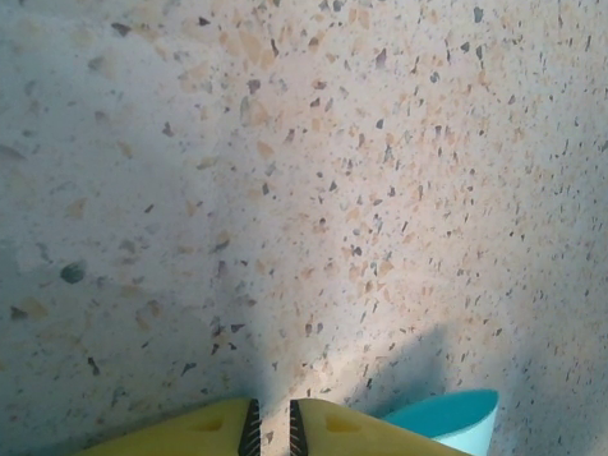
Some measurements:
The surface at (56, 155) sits 6.2 cm from the camera.
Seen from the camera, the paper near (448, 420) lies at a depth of 12.9 cm.
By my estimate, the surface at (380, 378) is 12.2 cm from the camera.
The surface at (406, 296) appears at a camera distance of 12.4 cm.
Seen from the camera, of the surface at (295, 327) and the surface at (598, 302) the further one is the surface at (598, 302).
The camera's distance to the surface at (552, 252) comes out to 18.3 cm.
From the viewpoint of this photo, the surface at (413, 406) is 13.1 cm away.
